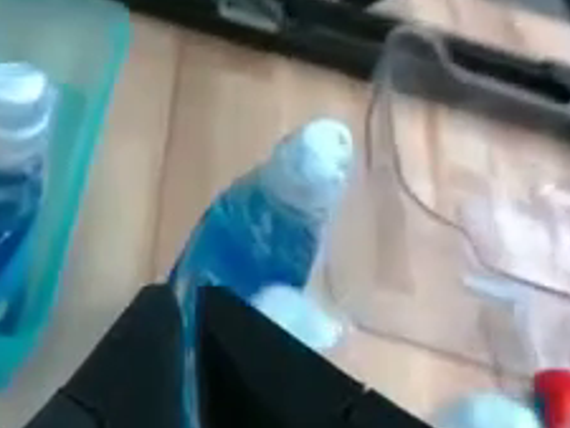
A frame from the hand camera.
### What distance separates the surface at [226, 246] from the surface at [216, 406]?
~26.8 centimeters

### The surface at [226, 246] or the surface at [216, 406], farther from camera?
the surface at [226, 246]

### From the camera, how far is the surface at [31, 221]?
~32.4 centimeters

### Roughly how far is the surface at [31, 221] from the surface at [120, 39] in the actual scene?
~20.3 centimeters

### I want to know how far the surface at [274, 186] is from the surface at [373, 173].
~26.1 centimeters

